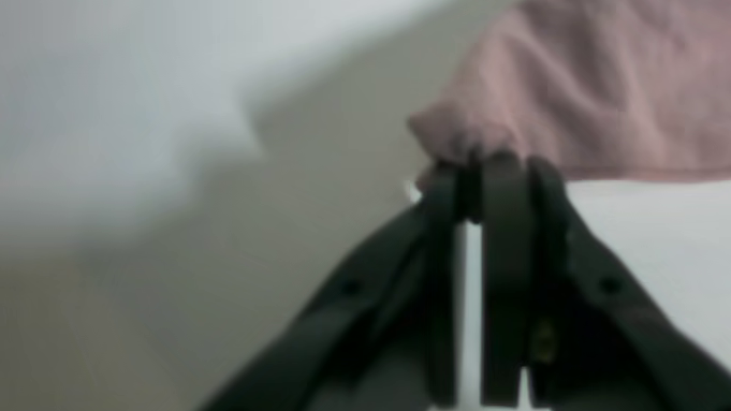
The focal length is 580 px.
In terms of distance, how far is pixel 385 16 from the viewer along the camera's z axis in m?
0.177

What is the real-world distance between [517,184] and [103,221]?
0.093 metres

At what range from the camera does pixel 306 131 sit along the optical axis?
0.521 ft

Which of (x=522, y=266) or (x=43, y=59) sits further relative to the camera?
(x=43, y=59)

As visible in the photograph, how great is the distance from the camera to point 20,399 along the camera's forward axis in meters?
0.127

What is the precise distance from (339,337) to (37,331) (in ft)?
0.275

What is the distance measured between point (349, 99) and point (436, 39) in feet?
0.115

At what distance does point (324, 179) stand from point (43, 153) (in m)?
0.060

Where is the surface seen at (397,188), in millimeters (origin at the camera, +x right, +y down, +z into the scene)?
(9, -4, 156)

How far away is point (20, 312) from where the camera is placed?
13.3cm

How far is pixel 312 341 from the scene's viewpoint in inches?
2.96

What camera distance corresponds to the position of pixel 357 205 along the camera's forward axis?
15.3 centimetres

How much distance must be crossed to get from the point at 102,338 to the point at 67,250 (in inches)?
0.82

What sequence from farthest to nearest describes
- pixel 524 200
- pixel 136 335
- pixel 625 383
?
1. pixel 136 335
2. pixel 524 200
3. pixel 625 383

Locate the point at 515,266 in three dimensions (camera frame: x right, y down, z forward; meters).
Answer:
(0.024, 0.010, 0.090)

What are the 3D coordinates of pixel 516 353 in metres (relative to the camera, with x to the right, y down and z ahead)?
(0.025, 0.024, 0.091)

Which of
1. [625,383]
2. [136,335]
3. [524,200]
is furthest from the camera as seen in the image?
[136,335]

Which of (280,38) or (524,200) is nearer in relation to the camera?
(524,200)

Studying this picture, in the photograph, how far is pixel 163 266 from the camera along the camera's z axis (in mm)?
141

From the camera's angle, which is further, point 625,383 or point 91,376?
point 91,376

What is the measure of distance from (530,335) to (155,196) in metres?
0.094

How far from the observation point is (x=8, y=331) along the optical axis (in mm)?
131

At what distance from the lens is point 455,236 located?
3.74 inches
